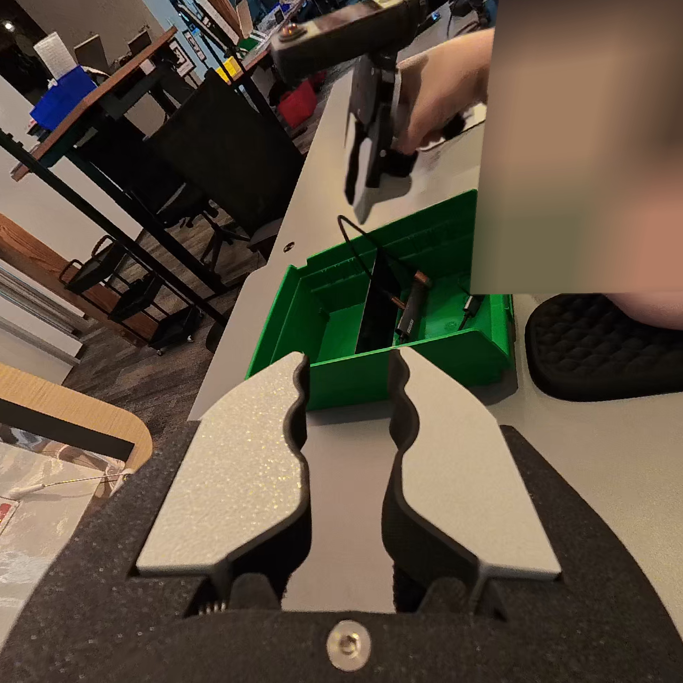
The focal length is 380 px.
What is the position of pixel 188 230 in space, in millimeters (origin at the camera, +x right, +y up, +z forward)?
(-1695, 1189, 4453)

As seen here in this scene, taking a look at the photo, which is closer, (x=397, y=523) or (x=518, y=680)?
(x=518, y=680)

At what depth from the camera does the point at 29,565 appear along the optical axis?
0.329 m

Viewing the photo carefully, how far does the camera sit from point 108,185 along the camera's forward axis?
7.601 feet

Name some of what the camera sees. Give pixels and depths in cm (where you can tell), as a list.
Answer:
- black divider [375, 307]: 47.4 cm
- green bin [357, 385]: 43.2 cm
- grey desk [635, 539]
- thin black cable [359, 253]
- hub [411, 312]: 48.8 cm

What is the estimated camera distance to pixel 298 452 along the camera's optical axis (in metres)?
0.086

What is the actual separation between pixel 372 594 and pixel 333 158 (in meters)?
1.138

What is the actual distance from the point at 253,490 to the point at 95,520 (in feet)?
0.092

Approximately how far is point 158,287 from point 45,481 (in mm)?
2321

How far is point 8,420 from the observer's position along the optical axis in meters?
0.375

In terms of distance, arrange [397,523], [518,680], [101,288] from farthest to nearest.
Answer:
[101,288], [397,523], [518,680]

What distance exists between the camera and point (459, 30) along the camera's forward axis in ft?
3.757

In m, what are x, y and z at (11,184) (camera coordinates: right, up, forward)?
(-3.561, 1.652, 4.450)

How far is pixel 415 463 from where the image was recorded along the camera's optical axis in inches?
3.10

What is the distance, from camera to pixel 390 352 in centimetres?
35.7

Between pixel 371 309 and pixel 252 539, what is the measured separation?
0.411m

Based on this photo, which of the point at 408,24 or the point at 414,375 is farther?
the point at 408,24

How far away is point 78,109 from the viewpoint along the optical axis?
1.952 meters
